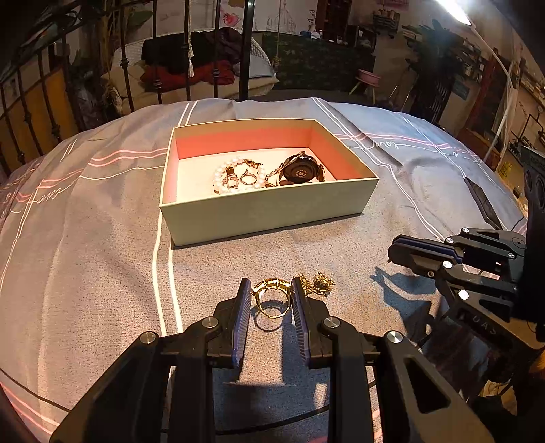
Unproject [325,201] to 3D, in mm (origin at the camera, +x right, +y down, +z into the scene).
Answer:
(47, -26, 184)

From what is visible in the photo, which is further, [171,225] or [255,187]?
[255,187]

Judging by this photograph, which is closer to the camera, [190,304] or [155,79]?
[190,304]

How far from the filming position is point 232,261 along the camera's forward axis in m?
0.164

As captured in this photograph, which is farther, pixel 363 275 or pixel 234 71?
pixel 234 71

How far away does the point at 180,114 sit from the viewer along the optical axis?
1.052 feet

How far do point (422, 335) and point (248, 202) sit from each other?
0.183 m

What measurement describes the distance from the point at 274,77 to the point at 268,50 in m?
0.949

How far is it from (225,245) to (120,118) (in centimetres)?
41.4

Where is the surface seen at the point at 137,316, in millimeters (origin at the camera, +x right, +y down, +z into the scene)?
(-99, 63, 122)

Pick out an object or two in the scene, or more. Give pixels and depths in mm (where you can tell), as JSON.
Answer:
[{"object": "pearl bracelet", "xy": [238, 176]}, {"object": "dark watch", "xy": [301, 170], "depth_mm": 221}, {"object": "bed", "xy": [102, 239], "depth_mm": 154}, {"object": "open box", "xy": [266, 204], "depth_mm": 164}, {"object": "gold ring", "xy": [271, 296]}]

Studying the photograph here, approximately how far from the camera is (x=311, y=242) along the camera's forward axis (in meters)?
0.185

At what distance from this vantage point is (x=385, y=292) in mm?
157

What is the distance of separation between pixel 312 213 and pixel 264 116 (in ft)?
0.851

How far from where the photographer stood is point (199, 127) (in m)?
0.229

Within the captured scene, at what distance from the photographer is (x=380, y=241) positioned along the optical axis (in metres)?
0.191

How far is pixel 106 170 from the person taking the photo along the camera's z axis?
8.64 inches

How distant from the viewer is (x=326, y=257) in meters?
0.176
